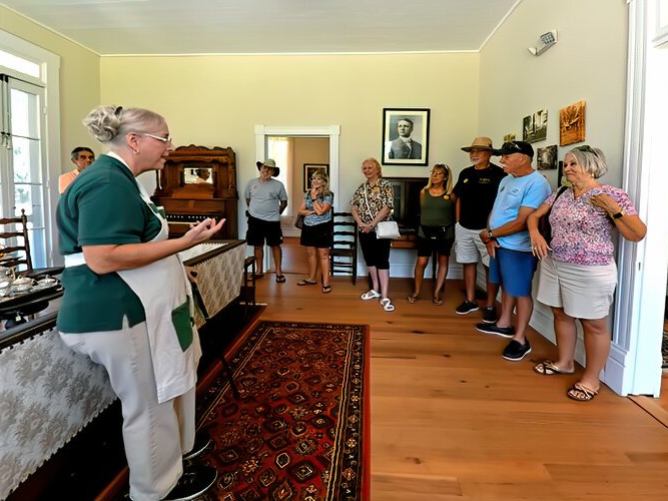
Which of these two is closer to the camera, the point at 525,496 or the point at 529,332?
the point at 525,496

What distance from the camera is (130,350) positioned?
4.46 ft

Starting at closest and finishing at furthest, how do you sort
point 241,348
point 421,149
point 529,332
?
point 241,348
point 529,332
point 421,149

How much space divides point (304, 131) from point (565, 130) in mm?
3486

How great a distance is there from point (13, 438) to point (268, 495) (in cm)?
90

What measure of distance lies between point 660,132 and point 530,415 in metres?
1.66

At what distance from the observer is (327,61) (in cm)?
593

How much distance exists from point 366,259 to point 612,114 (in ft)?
8.14

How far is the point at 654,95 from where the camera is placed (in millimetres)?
2424

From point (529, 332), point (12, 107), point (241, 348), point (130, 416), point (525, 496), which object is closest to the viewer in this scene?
point (130, 416)

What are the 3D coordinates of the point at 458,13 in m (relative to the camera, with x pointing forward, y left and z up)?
(4.63, -1.28, 2.45)

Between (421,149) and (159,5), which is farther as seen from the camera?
(421,149)

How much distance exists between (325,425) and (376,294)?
2635 millimetres

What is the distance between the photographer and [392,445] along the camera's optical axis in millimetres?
2059

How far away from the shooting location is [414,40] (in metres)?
5.43

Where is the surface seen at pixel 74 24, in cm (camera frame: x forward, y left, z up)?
(492, 295, 257)

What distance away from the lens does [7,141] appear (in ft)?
14.7

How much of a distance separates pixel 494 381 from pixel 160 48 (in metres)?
5.62

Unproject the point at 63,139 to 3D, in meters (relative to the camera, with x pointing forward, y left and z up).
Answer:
(5.35, 3.35, 1.37)

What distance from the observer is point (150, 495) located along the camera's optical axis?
4.90 feet

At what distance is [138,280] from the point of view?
1364 millimetres

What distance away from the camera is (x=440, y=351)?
3.28 metres

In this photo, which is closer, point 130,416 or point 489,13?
point 130,416
